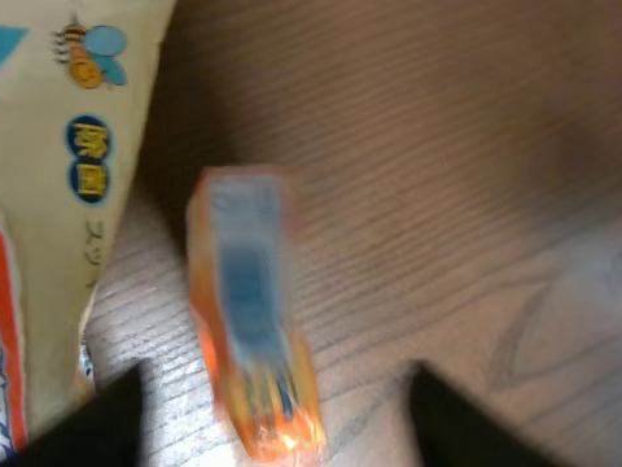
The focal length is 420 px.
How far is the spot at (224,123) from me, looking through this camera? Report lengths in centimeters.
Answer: 15.2 cm
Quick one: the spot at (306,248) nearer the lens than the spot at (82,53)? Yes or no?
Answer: no
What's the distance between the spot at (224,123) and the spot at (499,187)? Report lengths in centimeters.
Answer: 13.2 cm
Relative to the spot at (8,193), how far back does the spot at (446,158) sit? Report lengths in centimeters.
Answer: 10.5 cm
